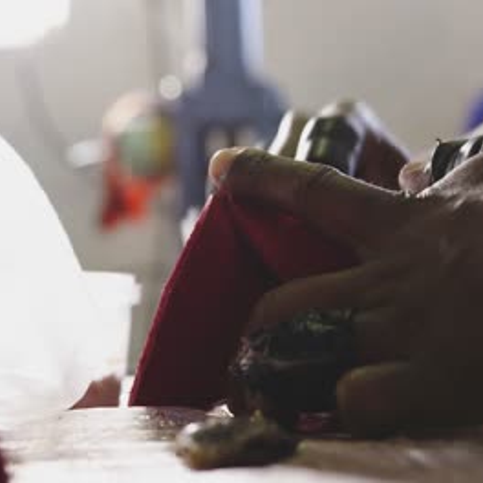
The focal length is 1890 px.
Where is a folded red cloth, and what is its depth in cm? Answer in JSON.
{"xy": [222, 297], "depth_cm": 74.5}
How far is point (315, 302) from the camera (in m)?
0.705
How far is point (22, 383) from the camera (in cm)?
74.9
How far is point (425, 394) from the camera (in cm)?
67.2
